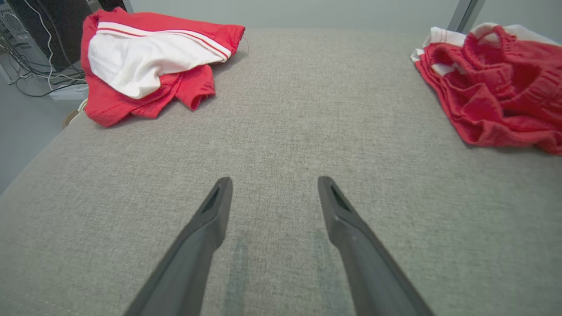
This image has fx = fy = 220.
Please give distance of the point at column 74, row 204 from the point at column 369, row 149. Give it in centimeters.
Roughly 22.8 centimetres
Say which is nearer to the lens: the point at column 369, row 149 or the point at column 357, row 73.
The point at column 369, row 149
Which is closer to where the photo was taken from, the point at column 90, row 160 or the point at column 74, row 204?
The point at column 74, row 204
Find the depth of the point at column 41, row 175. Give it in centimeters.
Roughly 18.2 centimetres
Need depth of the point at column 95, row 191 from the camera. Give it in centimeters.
Roughly 16.2 centimetres
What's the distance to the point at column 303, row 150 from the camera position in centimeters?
Roughly 16.8 centimetres
